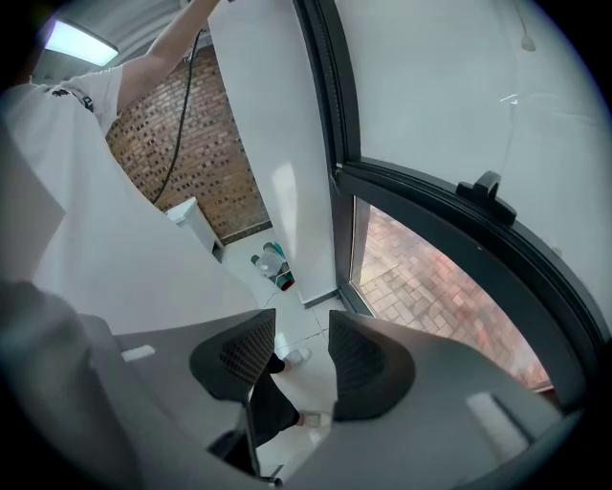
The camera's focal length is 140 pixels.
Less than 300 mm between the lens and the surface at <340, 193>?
No
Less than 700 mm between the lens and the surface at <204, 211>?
No
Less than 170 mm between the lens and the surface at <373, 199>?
No
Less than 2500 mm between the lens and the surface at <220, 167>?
Yes
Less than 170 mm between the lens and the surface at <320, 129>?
No
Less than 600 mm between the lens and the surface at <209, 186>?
No
